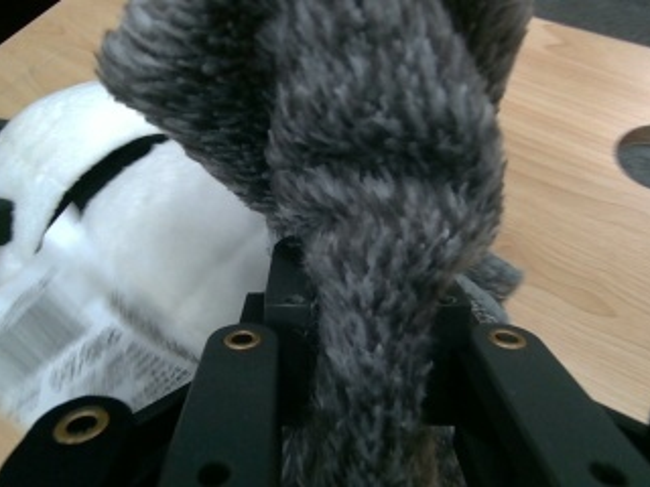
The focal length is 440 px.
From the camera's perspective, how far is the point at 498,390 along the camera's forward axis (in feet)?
0.200

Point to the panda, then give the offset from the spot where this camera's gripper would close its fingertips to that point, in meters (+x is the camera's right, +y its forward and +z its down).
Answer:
[147, 234], offset (-0.070, 0.046, -0.010)

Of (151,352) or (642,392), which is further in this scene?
(642,392)

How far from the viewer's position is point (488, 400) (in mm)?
63

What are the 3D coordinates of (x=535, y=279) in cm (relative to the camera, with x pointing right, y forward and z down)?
(11.0, 23.3, 1.9)

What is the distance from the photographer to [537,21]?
327 millimetres

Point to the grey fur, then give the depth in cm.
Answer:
[370,183], 7.1 cm

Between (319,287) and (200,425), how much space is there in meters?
0.030

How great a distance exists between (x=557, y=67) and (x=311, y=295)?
303 mm

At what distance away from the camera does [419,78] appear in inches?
2.46

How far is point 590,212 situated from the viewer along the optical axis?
24.7 cm

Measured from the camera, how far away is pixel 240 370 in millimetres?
64

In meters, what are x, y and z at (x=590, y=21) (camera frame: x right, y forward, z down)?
(0.719, 1.211, -0.604)

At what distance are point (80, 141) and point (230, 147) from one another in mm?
143

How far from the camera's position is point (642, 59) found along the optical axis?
11.54 inches

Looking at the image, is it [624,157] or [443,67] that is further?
[624,157]

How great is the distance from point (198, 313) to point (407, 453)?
8.7cm

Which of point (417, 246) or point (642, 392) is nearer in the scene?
point (417, 246)

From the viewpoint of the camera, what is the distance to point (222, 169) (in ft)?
0.283
